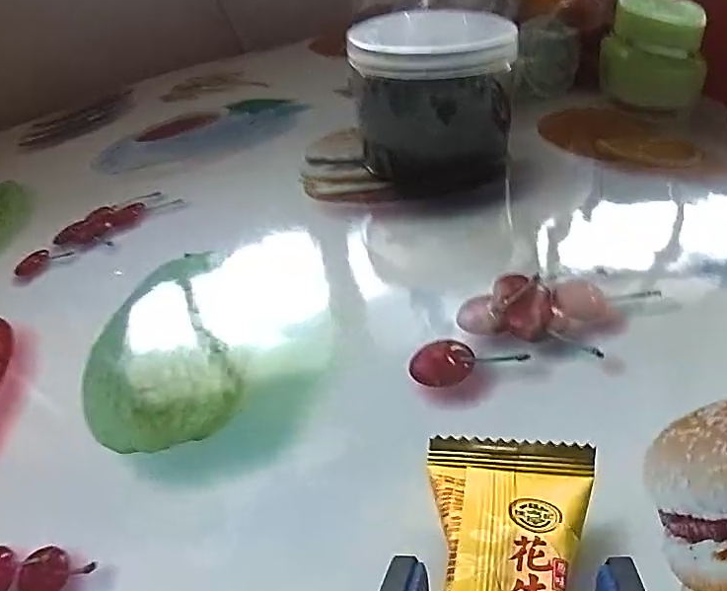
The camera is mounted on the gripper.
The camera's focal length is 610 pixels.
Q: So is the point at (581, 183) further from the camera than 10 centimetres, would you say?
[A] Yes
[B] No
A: [A] Yes
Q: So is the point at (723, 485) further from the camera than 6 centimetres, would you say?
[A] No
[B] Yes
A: [B] Yes
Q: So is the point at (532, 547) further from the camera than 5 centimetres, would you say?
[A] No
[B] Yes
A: [B] Yes
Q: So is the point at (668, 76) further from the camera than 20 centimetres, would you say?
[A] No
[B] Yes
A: [B] Yes
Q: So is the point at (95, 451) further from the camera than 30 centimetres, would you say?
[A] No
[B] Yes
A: [A] No
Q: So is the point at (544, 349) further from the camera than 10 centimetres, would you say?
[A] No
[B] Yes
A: [B] Yes
